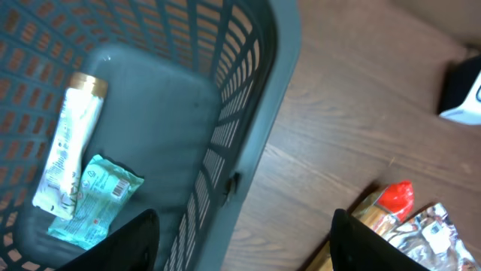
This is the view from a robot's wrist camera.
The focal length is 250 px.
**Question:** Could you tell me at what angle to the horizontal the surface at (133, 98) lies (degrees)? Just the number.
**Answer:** 3

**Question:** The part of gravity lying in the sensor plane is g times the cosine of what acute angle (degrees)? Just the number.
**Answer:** 83

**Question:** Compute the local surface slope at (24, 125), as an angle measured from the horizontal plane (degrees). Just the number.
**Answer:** 81

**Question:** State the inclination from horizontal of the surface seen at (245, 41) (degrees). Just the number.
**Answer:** 84

